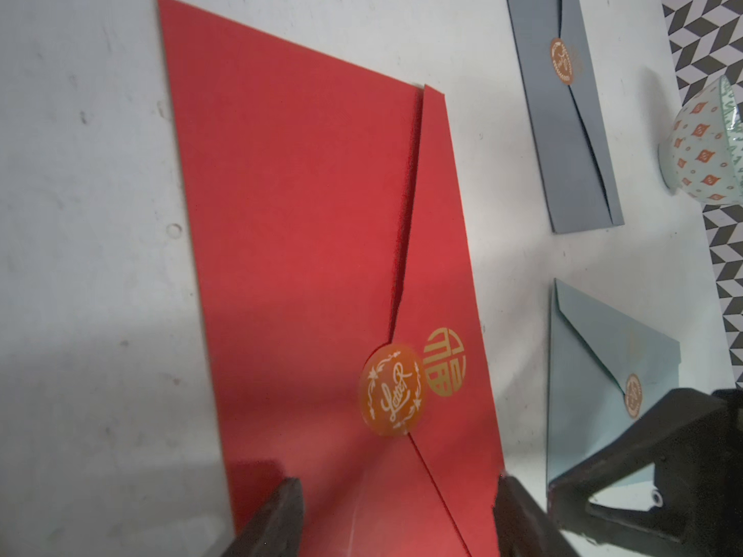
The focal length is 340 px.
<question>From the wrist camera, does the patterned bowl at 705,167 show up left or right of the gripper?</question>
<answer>Right, I think.</answer>
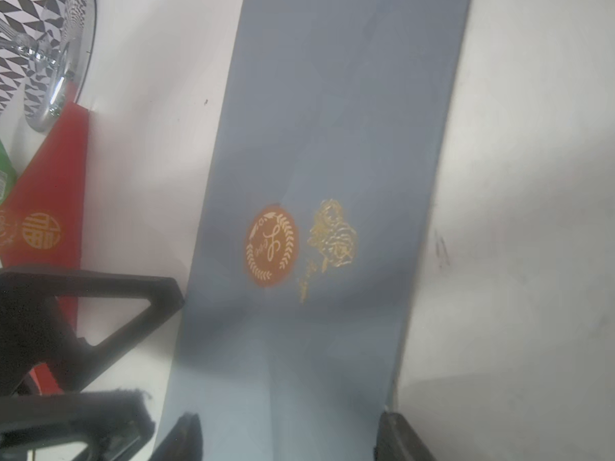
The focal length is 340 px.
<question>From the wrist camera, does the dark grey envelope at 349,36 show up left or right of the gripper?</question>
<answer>Right, I think.</answer>
